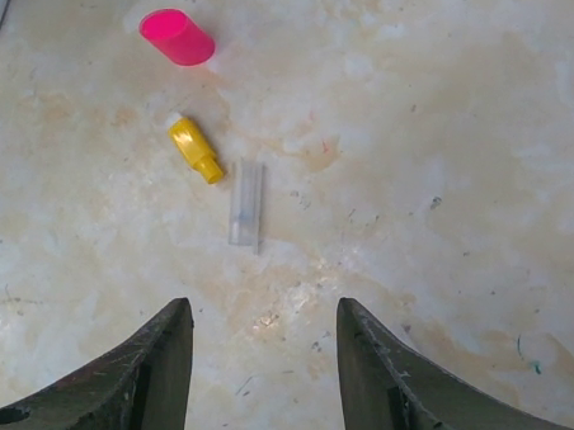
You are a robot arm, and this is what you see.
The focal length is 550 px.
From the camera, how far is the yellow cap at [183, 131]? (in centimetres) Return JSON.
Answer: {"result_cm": 27.0}
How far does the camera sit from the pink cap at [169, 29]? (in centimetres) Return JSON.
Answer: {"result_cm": 25.7}
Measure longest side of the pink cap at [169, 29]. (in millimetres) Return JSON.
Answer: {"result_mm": 34}
